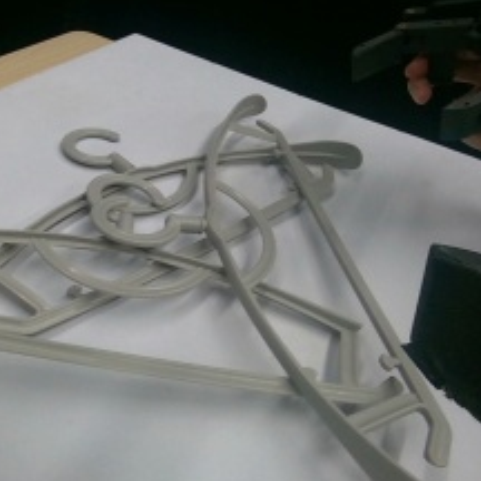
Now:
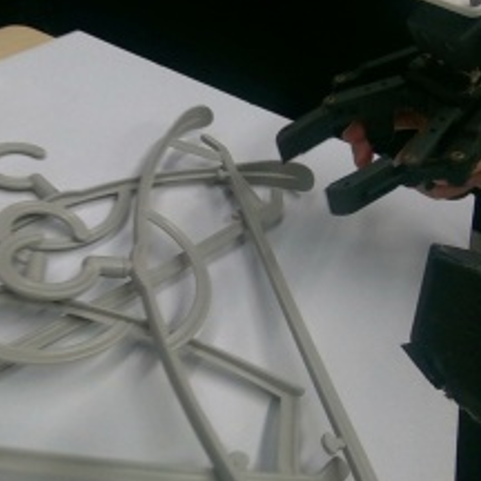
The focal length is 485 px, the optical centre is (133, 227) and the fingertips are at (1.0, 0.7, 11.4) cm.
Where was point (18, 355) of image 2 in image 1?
[122, 289]
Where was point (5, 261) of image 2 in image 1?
[102, 218]
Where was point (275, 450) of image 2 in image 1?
[338, 371]
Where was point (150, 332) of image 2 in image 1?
[226, 277]
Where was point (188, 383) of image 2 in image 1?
[262, 313]
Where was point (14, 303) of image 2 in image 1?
[110, 253]
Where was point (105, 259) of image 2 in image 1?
[184, 217]
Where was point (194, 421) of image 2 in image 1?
[270, 342]
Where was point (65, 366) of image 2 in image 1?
[158, 300]
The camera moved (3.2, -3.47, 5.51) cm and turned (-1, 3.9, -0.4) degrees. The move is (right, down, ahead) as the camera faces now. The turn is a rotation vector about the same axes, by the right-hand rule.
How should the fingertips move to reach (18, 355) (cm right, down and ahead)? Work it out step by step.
Match in image 1: (122, 289)
Lens distortion: small
Without the rotation = (122, 289) rotated by (1, -3.9, 0.4) degrees = (89, 280)
Disparity in y = 280 - 355 = -75 px
Pixels from centre = 280 - 227 = 53 px
Depth = (focal length * move down - pixels from centre * move ahead) / disparity = (485 * (-3.47) - 53 * 5.51) / (-75) = (-1682.95 - 292.03) / (-75) = -1974.98 / (-75) = 26.3 cm
Right of the camera = (x - centre x) * depth / focal length = (18 - 133) * 26.3 / 485 = -6.2 cm
Down from the camera = (y - centre y) * depth / focal length = (355 - 227) * 26.3 / 485 = 6.9 cm
Offset = (right, down, depth) - fingertips = (-6.2, 6.9, 26.3) - (1.0, 0.7, 11.4) = (-7.2, 6.2, 14.9) cm
Would the fingertips close on that exact spot? no
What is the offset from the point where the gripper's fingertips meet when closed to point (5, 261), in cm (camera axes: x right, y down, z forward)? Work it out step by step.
Match in image 1: (102, 218)
Lens distortion: small
Without the rotation = (102, 218) rotated by (1, -3.9, 0.4) degrees = (69, 209)
Disparity in x = 69 - 5 = 64 px
Pixels from centre = 69 - 133 = -64 px
Depth = (focal length * move right - pixels from centre * move ahead) / disparity = (485 * 3.2 - (-64) * 5.51) / 64 = (1552 - (-352.64)) / 64 = 1904.64 / 64 = 29.8 cm
Right of the camera = (x - centre x) * depth / focal length = (5 - 133) * 29.8 / 485 = -7.9 cm
Down from the camera = (y - centre y) * depth / focal length = (261 - 227) * 29.8 / 485 = 2.1 cm
Offset = (right, down, depth) - fingertips = (-7.9, 2.1, 29.8) - (1.0, 0.7, 11.4) = (-8.9, 1.4, 18.4) cm
Would the fingertips close on that exact spot? no
